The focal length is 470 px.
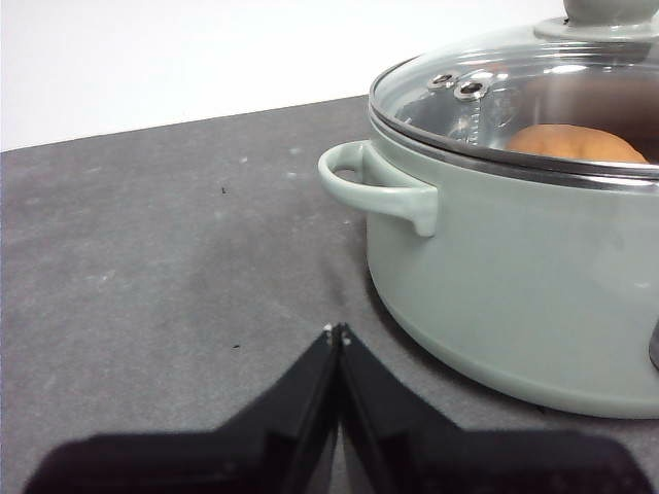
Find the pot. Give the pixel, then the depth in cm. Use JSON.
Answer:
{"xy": [515, 279], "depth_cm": 18.8}

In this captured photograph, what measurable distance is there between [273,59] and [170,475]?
2.439ft

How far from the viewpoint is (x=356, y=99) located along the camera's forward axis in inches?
29.34

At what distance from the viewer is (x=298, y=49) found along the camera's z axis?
72.2cm

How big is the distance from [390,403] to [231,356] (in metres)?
0.225

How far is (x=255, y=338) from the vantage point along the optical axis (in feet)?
1.008

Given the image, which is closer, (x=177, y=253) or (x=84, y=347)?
(x=84, y=347)

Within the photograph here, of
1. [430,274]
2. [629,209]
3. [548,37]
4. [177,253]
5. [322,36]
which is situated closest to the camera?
[629,209]

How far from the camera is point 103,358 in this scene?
30.3cm

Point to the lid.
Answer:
(515,93)

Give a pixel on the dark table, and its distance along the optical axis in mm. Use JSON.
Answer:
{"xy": [155, 258], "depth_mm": 398}

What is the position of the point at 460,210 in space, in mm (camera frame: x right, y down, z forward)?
(50, -15, 190)

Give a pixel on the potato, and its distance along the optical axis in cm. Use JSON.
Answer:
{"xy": [577, 144], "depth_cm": 27.7}

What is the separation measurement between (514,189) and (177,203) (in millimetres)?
388

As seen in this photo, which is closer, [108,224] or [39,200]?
[108,224]

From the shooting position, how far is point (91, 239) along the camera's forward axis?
0.436 m

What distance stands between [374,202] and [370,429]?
12.8cm

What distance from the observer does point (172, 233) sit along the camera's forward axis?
434 millimetres

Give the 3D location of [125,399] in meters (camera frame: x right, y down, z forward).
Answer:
(-0.123, 0.089, 0.273)

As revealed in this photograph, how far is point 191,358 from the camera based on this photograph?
0.973 feet

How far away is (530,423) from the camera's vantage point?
0.238 metres
